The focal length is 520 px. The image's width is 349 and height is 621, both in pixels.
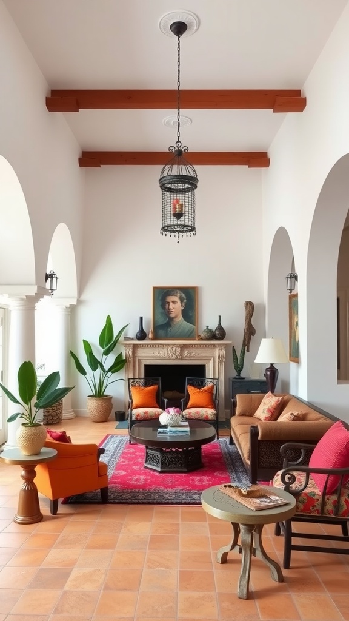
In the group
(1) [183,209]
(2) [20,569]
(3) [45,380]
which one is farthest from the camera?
(1) [183,209]

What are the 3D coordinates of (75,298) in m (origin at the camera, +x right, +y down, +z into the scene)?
(-1.81, -0.23, 9.42)

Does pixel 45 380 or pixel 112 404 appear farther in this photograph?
pixel 112 404

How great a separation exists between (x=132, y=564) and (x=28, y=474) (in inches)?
52.8

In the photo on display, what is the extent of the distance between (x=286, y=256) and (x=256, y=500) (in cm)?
596

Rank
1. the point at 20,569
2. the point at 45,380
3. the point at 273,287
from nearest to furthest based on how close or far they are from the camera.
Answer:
the point at 20,569, the point at 45,380, the point at 273,287

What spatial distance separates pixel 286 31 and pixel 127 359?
5.84 m

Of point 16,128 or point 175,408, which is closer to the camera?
point 16,128

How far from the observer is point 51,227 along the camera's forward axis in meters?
7.04

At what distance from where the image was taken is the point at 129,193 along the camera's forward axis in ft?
31.7

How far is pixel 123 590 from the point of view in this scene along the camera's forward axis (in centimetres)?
337

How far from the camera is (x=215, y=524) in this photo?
15.0ft

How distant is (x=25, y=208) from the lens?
5828 millimetres

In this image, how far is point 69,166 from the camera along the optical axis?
321 inches

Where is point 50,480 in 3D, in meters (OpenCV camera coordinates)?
(-1.12, 1.54, 4.69)

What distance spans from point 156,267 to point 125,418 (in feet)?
9.19

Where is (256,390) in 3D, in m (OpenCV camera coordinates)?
(1.39, 1.36, 8.74)

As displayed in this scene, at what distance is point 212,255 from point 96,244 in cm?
217

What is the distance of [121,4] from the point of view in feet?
15.9

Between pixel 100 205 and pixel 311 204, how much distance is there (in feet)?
15.4

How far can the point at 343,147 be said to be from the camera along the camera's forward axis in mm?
4859

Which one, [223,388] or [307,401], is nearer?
[307,401]

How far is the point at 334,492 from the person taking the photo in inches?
151
